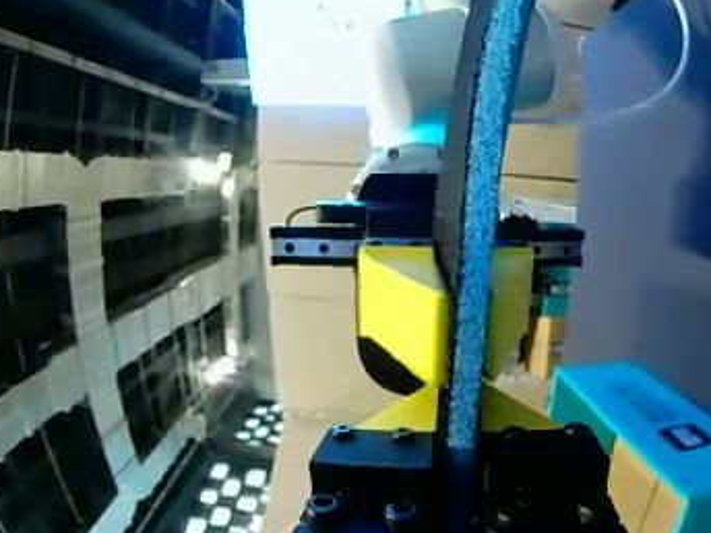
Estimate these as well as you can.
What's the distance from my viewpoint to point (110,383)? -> approximately 182.1 in
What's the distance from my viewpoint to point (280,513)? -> approximately 87.1 in
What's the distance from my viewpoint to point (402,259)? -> approximately 4.5 in
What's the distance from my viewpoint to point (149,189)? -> approximately 202.9 in
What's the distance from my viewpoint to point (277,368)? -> approximately 105.0 in
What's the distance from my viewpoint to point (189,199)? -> approximately 235.5 in
